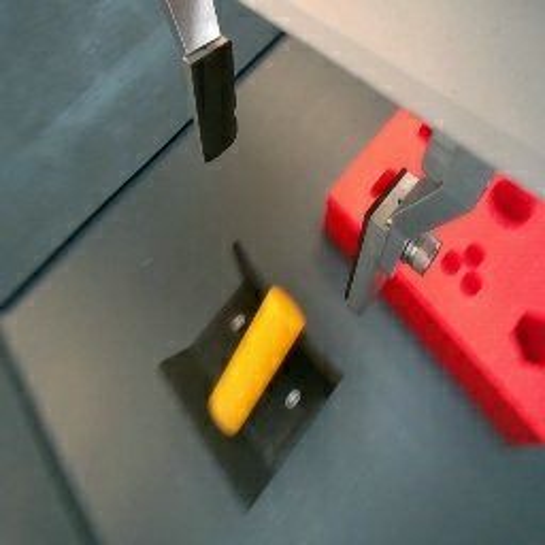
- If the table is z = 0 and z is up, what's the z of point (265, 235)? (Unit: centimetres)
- About 0.0cm.
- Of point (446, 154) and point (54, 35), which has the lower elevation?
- Point (54, 35).
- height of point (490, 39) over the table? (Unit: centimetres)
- About 27.7cm.
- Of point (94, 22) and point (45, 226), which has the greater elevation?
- Point (94, 22).
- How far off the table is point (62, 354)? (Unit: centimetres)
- About 0.0cm.
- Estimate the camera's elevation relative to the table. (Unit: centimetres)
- About 32.6cm.
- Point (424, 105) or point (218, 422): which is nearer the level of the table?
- Point (218, 422).
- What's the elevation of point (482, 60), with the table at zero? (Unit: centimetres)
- About 27.6cm.
